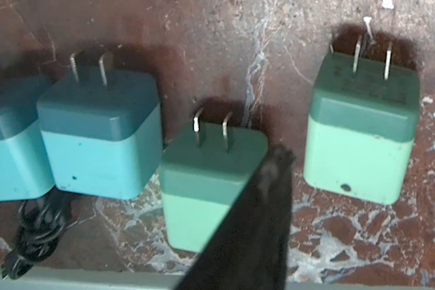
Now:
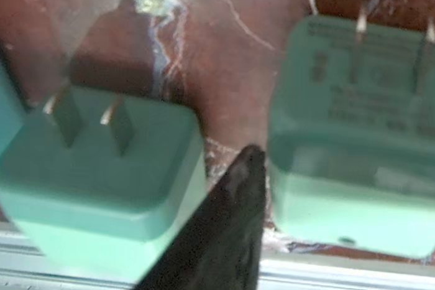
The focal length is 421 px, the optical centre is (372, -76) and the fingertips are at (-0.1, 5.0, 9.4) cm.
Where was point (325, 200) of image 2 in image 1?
[335, 141]
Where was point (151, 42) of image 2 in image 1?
[246, 85]
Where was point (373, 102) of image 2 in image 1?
[362, 87]
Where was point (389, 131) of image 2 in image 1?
[369, 99]
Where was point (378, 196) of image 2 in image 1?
[363, 138]
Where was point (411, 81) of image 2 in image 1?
[382, 80]
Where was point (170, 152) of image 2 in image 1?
[252, 153]
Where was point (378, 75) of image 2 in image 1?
[366, 77]
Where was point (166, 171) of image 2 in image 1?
[250, 162]
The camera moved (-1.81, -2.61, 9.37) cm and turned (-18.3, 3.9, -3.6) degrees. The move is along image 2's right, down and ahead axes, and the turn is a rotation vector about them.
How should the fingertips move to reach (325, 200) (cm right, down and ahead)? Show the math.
In image 1: (335, 141)
Lens distortion: small
With the camera's turn undone = (335, 141) rotated by (18.3, -3.9, 3.6) degrees = (303, -12)
Parallax in y = -12 - 200 = -212 px
Pixels from centre = -12 - (-76) = 64 px
Depth = (focal length * move down - pixels from centre * move ahead) / parallax = (421 * (-2.61) - 64 * 9.37) / (-212) = (-1098.81 - 599.68) / (-212) = -1698.49 / (-212) = 8.0 cm
Right of the camera: about -0.9 cm
Down from the camera: about 4.9 cm
From the fingertips = (right, down, depth) - fingertips = (-0.9, 4.9, 8.0) - (-0.1, 5.0, 9.4) = (-0.8, -0.1, -1.4) cm
Is that point where the fingertips would close? yes
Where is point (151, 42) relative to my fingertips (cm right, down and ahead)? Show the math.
In image 1: (246, 85)
Lens distortion: small, but non-square pixels can throw off triangulation
Estimated depth: about 10.5 cm
Right of the camera: about -5.5 cm
Down from the camera: about 2.7 cm
From the fingertips = (right, down, depth) - fingertips = (-5.5, 2.7, 10.5) - (-0.1, 5.0, 9.4) = (-5.4, -2.3, 1.1) cm
Is that point where the fingertips would close? no
